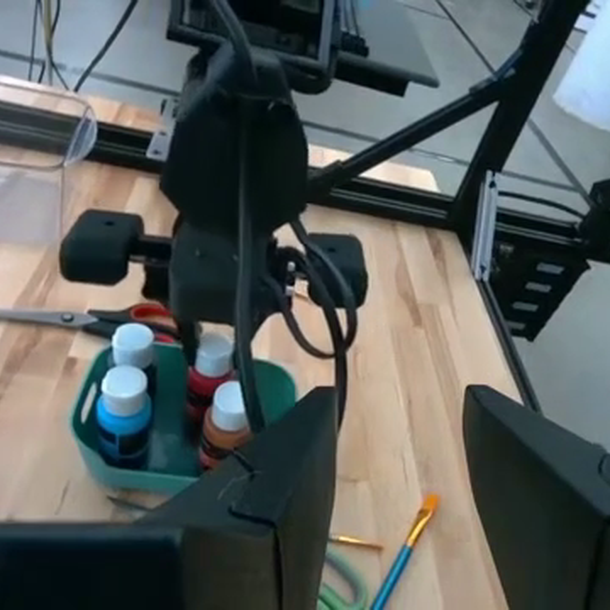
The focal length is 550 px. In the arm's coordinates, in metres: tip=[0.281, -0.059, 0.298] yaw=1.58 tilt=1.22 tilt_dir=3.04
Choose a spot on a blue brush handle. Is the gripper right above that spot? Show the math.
Blue brush handle: at (407, 549)
Spot straight below the gripper: below the picture
Gap right in the picture ≈ 0.121 m
Gap up in the picture ≈ 0.128 m
Picture right, in the arm's axes = (cos(yaw), sin(yaw)) = (cos(1.58), sin(1.58)) = (-0.009, 1.000)
Picture up, in the arm's axes = (-sin(yaw), cos(yaw)) = (-1.000, -0.009)
Move = gap right × picture right + gap up × picture up = 0.121 × (-0.009, 1.000) + 0.128 × (-1.000, -0.009) = (-0.129, 0.120) m
Target = tip + move = (0.281, -0.059) + (-0.129, 0.120) = (0.152, 0.061) m
Length of the move = √((-0.129)² + 0.120²) = 0.176 m
Lined up (within 0.02 m)? 0.176 ≥ 0.02, so no
